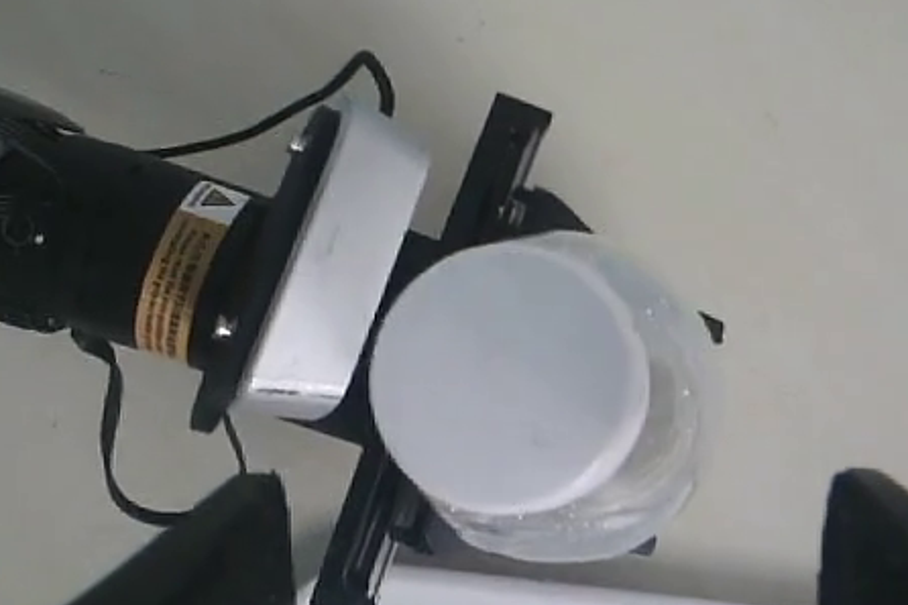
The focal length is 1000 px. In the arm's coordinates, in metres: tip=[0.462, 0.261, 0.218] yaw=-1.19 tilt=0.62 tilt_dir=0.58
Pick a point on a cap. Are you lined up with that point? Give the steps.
Cap: pixel (509, 381)
Where the gripper would land if lowered straight down: (600, 539)
Offset right in the image ≈ -0.009 m
Offset up in the image ≈ 0.022 m
Image right, in the arm's axes = (cos(yaw), sin(yaw)) = (cos(-1.19), sin(-1.19)) = (0.372, -0.928)
Image up, in the arm's axes = (-sin(yaw), cos(yaw)) = (0.928, 0.372)
Move = offset right · image right + offset up · image up = -0.009 · (0.372, -0.928) + 0.022 · (0.928, 0.372) = (0.017, 0.017) m
New position = tip + move = (0.462, 0.261) + (0.017, 0.017) = (0.479, 0.278) m
Distance to move = √(0.017² + 0.017²) = 0.024 m
Lined up (within 0.02 m)? 0.024 ≥ 0.02, so no
